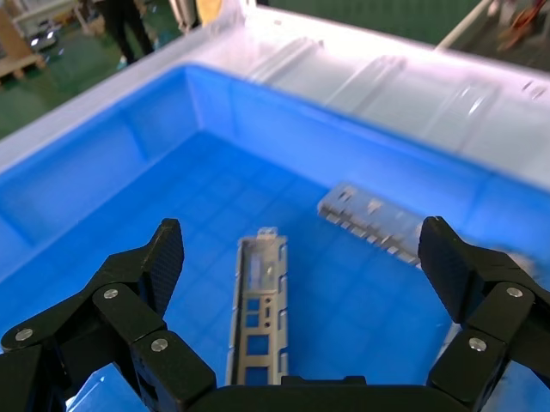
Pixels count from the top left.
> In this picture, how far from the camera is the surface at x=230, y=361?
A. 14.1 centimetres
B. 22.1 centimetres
B
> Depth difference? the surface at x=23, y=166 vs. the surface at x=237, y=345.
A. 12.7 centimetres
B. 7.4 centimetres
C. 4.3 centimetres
C
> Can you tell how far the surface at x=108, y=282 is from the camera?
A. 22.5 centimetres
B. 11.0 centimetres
B
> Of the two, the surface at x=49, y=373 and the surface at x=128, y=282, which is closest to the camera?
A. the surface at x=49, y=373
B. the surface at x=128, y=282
A
